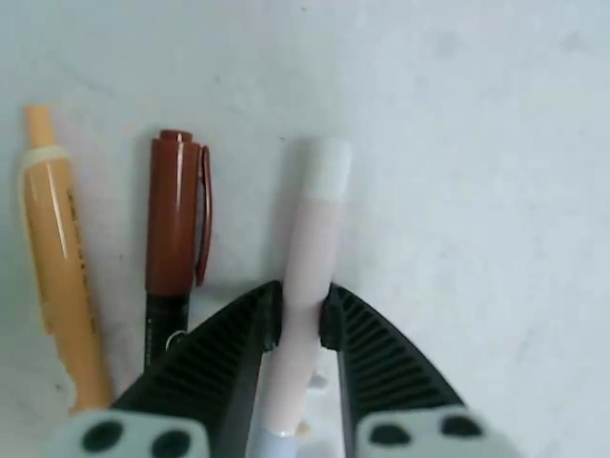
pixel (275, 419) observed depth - 5in
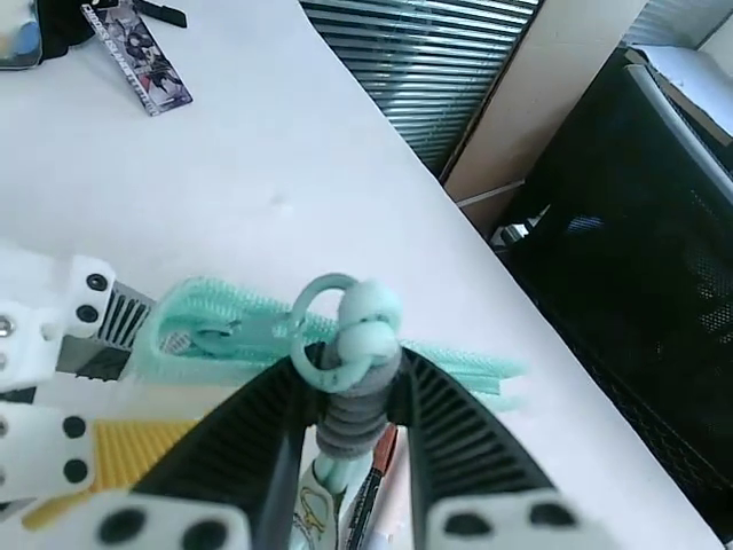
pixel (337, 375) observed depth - 5in
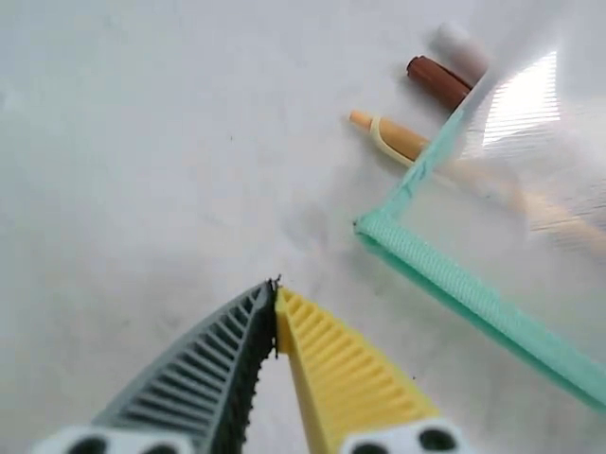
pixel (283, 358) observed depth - 7in
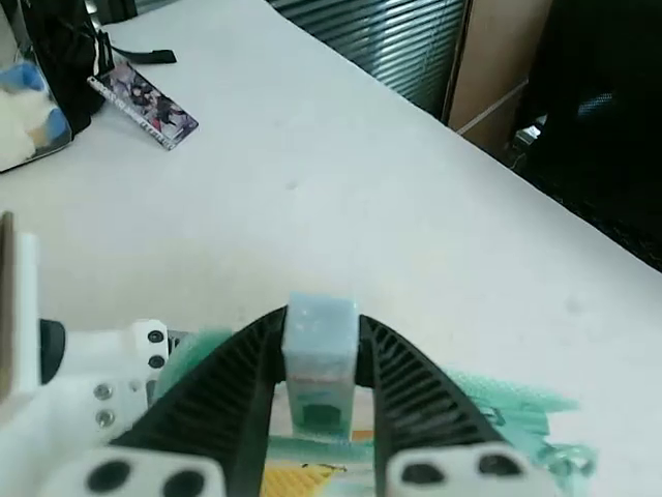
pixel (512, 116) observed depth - 55in
